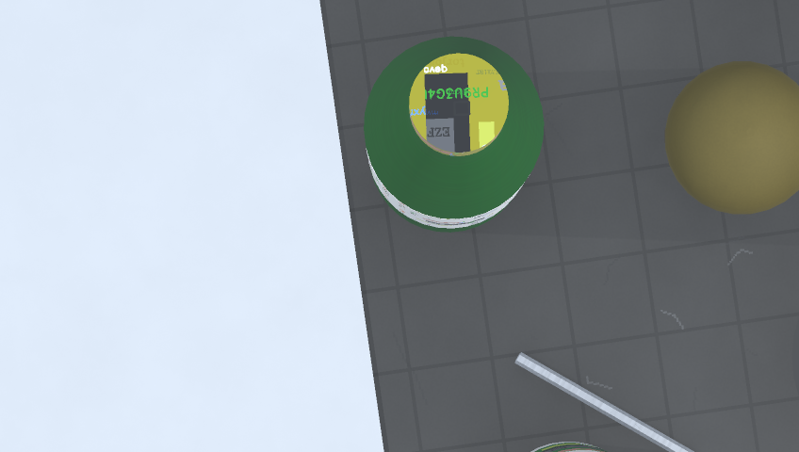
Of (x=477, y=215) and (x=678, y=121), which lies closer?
(x=477, y=215)

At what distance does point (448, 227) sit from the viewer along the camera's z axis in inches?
42.09

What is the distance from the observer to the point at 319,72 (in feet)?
6.516

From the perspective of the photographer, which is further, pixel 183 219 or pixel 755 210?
pixel 183 219

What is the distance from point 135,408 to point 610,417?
2.968 ft

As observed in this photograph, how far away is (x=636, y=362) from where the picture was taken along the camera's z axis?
1.114m

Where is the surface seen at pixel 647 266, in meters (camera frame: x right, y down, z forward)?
(0.094, 0.015, 1.116)

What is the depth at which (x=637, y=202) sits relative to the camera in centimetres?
111.7

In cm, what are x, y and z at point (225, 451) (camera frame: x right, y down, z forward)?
(-11.7, 15.1, 197.6)

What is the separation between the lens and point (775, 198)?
1076 millimetres

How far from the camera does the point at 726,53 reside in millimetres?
1119

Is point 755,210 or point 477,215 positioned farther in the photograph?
point 755,210

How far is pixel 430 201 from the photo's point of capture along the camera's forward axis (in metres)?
0.970

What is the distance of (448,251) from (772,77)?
0.140 meters

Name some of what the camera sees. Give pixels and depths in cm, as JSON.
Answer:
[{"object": "ball", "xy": [736, 137], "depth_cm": 106.1}]

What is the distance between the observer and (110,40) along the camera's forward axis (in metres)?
1.987

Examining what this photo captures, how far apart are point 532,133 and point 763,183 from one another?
0.133m

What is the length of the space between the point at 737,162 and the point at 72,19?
3.259 feet
